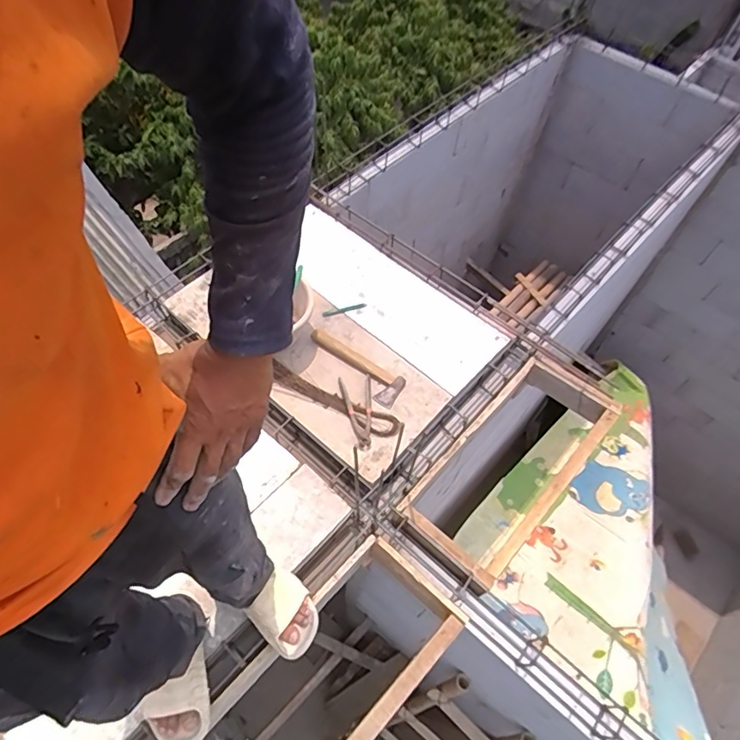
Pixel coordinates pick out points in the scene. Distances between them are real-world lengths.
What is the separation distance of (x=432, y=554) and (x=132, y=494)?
1104mm

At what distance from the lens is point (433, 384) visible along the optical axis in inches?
58.97

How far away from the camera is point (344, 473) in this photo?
1435 millimetres

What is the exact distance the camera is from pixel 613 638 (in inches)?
96.36

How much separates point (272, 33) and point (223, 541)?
20.63 inches

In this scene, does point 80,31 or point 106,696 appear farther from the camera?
point 106,696

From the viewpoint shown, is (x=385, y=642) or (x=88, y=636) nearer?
(x=88, y=636)

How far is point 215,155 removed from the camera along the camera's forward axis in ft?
1.263

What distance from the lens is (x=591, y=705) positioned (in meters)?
1.166

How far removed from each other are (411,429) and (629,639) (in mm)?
1861

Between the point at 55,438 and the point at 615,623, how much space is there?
283.3 cm

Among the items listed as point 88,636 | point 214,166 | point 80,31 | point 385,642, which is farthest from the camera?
point 385,642

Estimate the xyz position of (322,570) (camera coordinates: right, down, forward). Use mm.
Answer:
(-118, 495, 1286)

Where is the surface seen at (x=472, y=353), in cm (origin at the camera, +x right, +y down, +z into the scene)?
(30.9, -5.0, 157.1)

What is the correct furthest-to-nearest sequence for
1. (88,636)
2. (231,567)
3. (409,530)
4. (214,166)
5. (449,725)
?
(449,725), (409,530), (231,567), (88,636), (214,166)

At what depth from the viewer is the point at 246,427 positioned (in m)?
0.513

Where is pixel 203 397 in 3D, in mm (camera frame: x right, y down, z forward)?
(-152, 25, 475)

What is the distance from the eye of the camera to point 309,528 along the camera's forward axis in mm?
1289

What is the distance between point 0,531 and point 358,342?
4.416 feet

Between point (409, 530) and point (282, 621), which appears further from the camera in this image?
point (409, 530)

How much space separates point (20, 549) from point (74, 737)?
108.0 cm

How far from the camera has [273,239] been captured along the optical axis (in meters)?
0.420

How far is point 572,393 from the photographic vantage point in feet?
5.094
